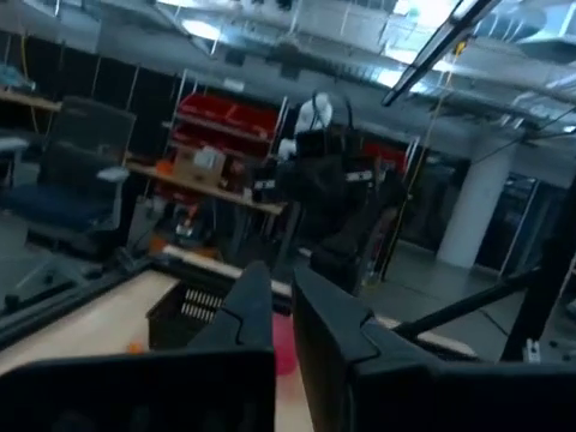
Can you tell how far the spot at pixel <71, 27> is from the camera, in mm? 4821mm.
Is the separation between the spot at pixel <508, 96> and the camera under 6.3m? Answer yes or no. Yes.
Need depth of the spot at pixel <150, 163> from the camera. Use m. 2.959m.
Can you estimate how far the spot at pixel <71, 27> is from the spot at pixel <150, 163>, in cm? 324.4cm.
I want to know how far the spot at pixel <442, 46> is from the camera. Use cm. 340.0cm.
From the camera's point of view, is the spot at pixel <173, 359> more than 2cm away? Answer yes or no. Yes.
